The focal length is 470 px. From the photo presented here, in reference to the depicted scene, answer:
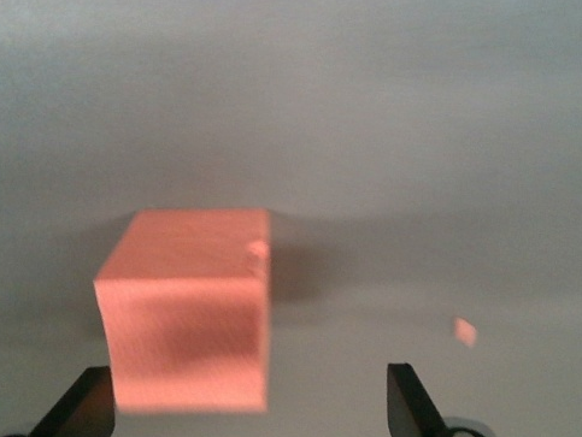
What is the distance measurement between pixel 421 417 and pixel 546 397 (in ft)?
0.651

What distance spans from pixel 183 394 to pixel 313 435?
0.137 metres

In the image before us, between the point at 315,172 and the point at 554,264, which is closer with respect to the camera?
the point at 315,172

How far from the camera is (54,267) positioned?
0.767ft

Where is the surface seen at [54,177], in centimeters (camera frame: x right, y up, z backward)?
(-11.1, 1.9, -21.5)

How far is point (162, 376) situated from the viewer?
16.9 cm

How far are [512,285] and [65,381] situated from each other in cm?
24.8

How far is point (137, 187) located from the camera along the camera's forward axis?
0.714ft

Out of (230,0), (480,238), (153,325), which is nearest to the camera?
(153,325)

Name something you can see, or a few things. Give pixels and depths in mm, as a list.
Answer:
- orange block (188, 314): 161 mm

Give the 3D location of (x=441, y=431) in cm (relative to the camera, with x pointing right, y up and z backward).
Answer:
(3.7, -5.3, -11.7)

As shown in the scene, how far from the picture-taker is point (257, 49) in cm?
19.5

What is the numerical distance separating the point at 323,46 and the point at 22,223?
0.166m

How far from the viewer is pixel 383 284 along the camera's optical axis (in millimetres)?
241

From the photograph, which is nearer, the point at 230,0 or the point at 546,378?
the point at 230,0

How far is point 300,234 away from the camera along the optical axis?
9.02 inches

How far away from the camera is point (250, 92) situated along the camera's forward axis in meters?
0.202

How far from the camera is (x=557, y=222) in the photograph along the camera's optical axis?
228 millimetres
